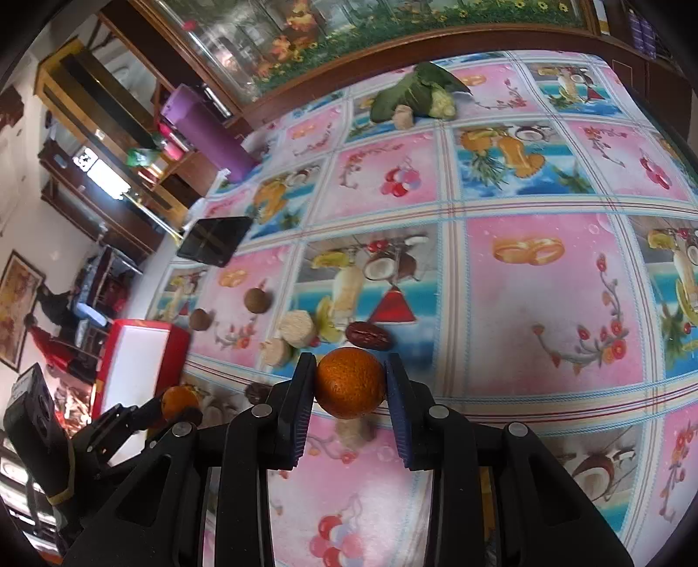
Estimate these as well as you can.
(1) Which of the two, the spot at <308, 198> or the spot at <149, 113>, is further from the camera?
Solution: The spot at <149, 113>
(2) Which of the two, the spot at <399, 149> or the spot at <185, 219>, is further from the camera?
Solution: The spot at <185, 219>
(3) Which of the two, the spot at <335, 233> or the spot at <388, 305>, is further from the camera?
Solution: The spot at <335, 233>
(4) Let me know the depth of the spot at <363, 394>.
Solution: About 10.5 centimeters
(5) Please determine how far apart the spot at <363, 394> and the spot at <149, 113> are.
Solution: About 245.2 centimeters
